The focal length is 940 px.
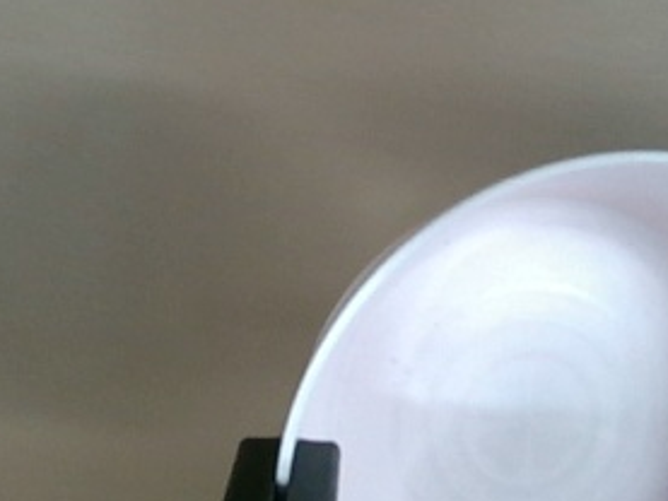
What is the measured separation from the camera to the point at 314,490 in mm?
147

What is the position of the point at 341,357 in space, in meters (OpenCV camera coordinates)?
(0.001, 0.021, 0.189)

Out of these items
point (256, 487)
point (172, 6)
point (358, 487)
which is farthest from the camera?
point (172, 6)

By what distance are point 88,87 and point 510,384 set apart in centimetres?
18.2

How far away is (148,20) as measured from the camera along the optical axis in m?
0.307

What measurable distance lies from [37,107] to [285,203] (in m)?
0.090

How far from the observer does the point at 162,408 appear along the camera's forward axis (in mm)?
341

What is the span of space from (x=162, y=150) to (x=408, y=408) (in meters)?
0.157

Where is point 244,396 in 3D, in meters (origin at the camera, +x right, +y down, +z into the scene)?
(-0.032, 0.052, 0.343)

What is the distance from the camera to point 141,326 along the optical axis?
33.3 cm

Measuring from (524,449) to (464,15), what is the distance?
0.166 metres

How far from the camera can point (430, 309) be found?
19.5 cm

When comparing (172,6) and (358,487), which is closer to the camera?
(358,487)

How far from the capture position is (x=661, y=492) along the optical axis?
0.204 meters

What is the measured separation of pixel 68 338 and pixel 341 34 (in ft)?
0.467

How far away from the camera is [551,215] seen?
0.627ft

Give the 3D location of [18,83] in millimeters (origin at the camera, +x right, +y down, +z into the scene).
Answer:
(-105, -56, 309)

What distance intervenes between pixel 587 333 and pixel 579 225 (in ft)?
0.080

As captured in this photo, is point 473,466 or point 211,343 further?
point 211,343

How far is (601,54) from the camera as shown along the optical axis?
32.3 cm

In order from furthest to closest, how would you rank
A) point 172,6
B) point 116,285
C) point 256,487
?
point 116,285
point 172,6
point 256,487

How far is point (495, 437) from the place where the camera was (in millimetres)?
203
